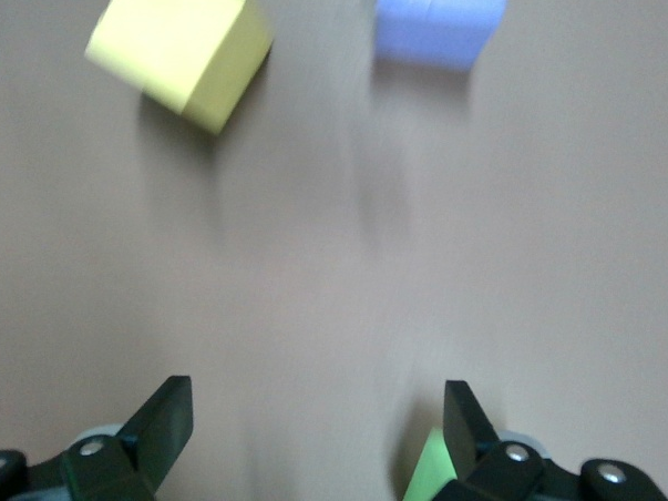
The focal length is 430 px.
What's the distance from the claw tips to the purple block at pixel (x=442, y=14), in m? Approx. 0.19 m
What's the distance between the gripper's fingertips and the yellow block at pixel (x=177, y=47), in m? Approx. 0.18 m
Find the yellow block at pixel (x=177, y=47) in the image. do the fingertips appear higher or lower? Lower
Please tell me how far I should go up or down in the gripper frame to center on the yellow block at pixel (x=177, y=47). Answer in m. 0.15 m up
